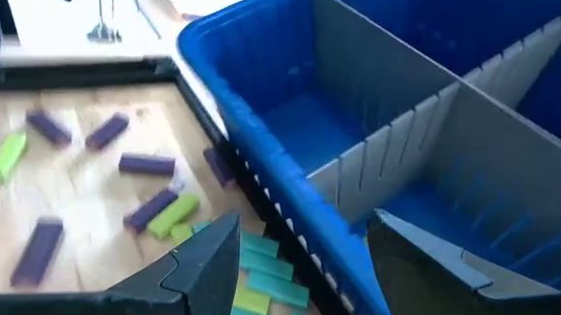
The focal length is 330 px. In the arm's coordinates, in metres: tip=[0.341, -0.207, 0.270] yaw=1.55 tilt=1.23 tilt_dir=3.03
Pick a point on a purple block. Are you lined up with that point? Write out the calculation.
Purple block: at (27, 274)
Going straight down, the gripper lands: below the image
Gap right in the image ≈ -0.203 m
Gap up in the image ≈ 0.108 m
Image right, in the arm's axes = (cos(yaw), sin(yaw)) = (cos(1.55), sin(1.55)) = (0.021, 1.000)
Image up, in the arm's axes = (-sin(yaw), cos(yaw)) = (-1.000, 0.021)
Move = gap right * image right + gap up * image up = -0.203 * (0.021, 1.000) + 0.108 * (-1.000, 0.021) = (-0.112, -0.201) m
Target = tip + move = (0.341, -0.207) + (-0.112, -0.201) = (0.229, -0.408) m
Length of the move = sqrt((-0.112)^2 + (-0.201)^2) = 0.230 m
Lined up (within 0.02 m)? 0.230 >= 0.02, so no
